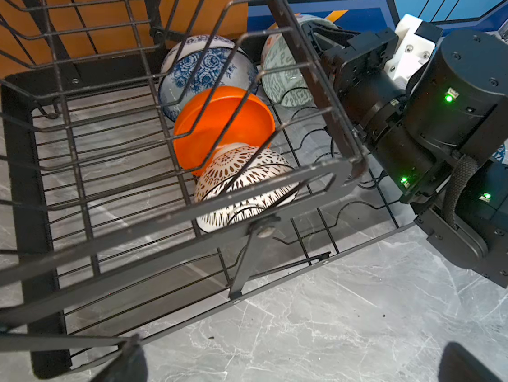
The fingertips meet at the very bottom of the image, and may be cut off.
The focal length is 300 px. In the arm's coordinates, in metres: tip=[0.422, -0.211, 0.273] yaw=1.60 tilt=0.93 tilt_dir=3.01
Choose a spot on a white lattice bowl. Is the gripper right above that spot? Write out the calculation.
White lattice bowl: at (232, 156)
Spot straight below the gripper: (242, 351)
Gap right in the image ≈ -0.026 m
Gap up in the image ≈ 0.159 m
Image right, in the arm's axes = (cos(yaw), sin(yaw)) = (cos(1.60), sin(1.60)) = (-0.029, 1.000)
Image up, in the arm's axes = (-sin(yaw), cos(yaw)) = (-1.000, -0.029)
Move = gap right · image right + gap up · image up = -0.026 · (-0.029, 1.000) + 0.159 · (-1.000, -0.029) = (-0.158, -0.031) m
Goal = tip + move = (0.422, -0.211) + (-0.158, -0.031) = (0.264, -0.242) m
Length of the move = √((-0.158)² + (-0.031)²) = 0.161 m
Lined up (within 0.02 m)? 0.161 ≥ 0.02, so no
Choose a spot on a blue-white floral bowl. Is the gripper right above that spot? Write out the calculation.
Blue-white floral bowl: at (238, 75)
Spot straight below the gripper: (242, 351)
Gap right in the image ≈ -0.027 m
Gap up in the image ≈ 0.254 m
Image right, in the arm's axes = (cos(yaw), sin(yaw)) = (cos(1.60), sin(1.60)) = (-0.029, 1.000)
Image up, in the arm's axes = (-sin(yaw), cos(yaw)) = (-1.000, -0.029)
Move = gap right · image right + gap up · image up = -0.027 · (-0.029, 1.000) + 0.254 · (-1.000, -0.029) = (-0.253, -0.034) m
Goal = tip + move = (0.422, -0.211) + (-0.253, -0.034) = (0.169, -0.245) m
Length of the move = √((-0.253)² + (-0.034)²) = 0.255 m
Lined up (within 0.02 m)? 0.255 ≥ 0.02, so no
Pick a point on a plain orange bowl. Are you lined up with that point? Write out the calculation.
Plain orange bowl: at (256, 118)
Spot straight below the gripper: (242, 351)
Gap right in the image ≈ -0.004 m
Gap up in the image ≈ 0.210 m
Image right, in the arm's axes = (cos(yaw), sin(yaw)) = (cos(1.60), sin(1.60)) = (-0.029, 1.000)
Image up, in the arm's axes = (-sin(yaw), cos(yaw)) = (-1.000, -0.029)
Move = gap right · image right + gap up · image up = -0.004 · (-0.029, 1.000) + 0.210 · (-1.000, -0.029) = (-0.210, -0.010) m
Goal = tip + move = (0.422, -0.211) + (-0.210, -0.010) = (0.212, -0.221) m
Length of the move = √((-0.210)² + (-0.010)²) = 0.210 m
Lined up (within 0.02 m)? 0.210 ≥ 0.02, so no
